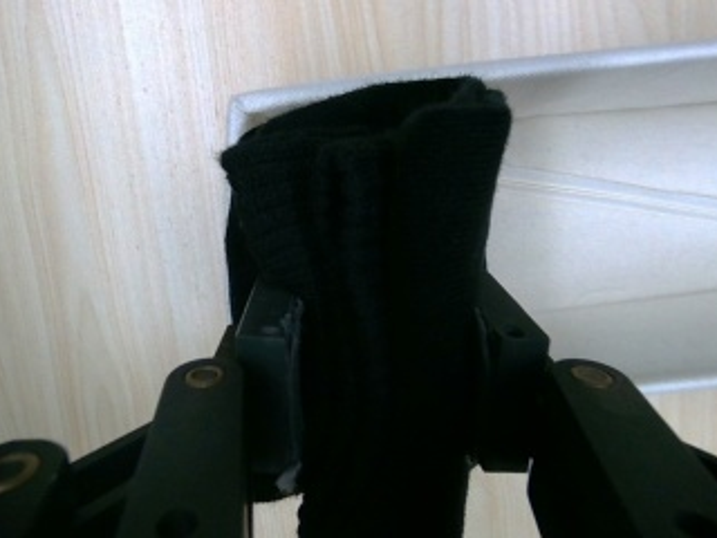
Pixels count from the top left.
### Say how much deeper pixel [28, 368] sits than pixel [189, 413]. (in centimeters)
18

### distance from camera to the black cloth located at [375, 211]? (in centimeters)
8

### Where along the depth axis is pixel [594, 397], counting from the camera? (in centimeters)
7

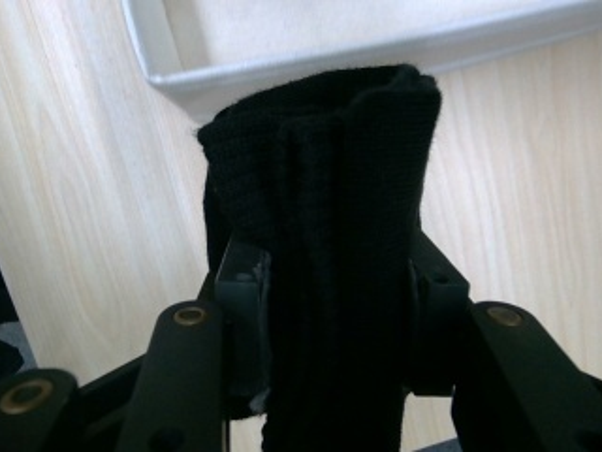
### Say how much deeper pixel [584, 166] sits than the black knitted cloth located at [324, 226]. (in centimeters)
25

### distance from camera to pixel [300, 187]? (in centimeters)
8

### Where along the depth axis is pixel [51, 108], counting from the camera? (in centimeters)
28

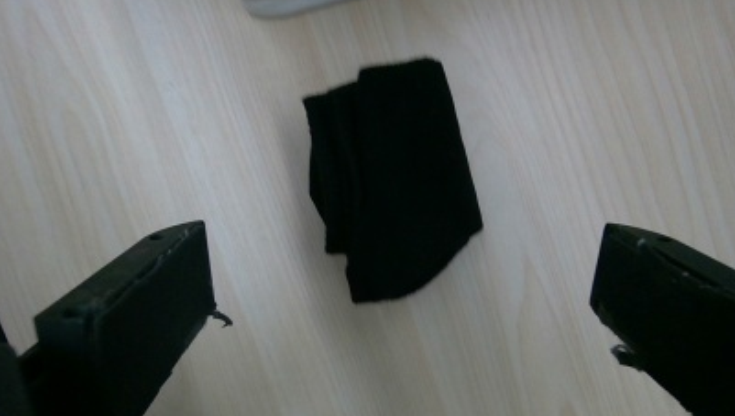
### distance from camera to the black cloth located at [391, 178]? (in centimeters)
19

### Where along the depth axis is pixel [142, 343], counting from the camera? (in centimeters)
6

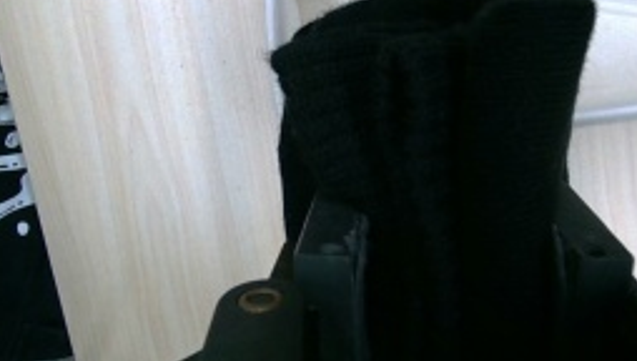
### distance from camera to the folded black knitted cloth located at [440, 169]? (in centimeters)
8

### Where along the depth axis is pixel [299, 266], counting from the camera? (in centimeters)
8

